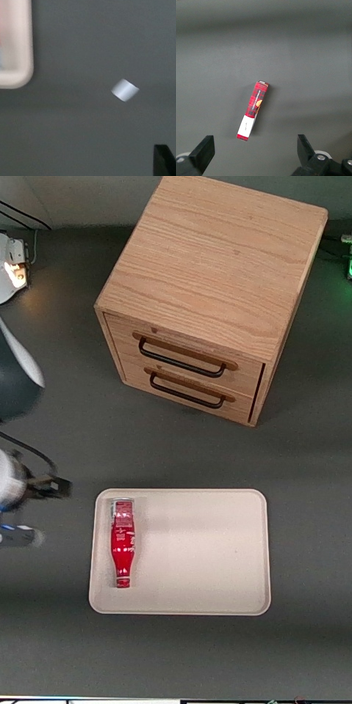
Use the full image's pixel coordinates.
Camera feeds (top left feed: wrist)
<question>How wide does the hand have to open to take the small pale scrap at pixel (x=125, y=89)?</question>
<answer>1.2 in</answer>
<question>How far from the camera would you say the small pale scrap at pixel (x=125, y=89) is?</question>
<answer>15.9 in</answer>
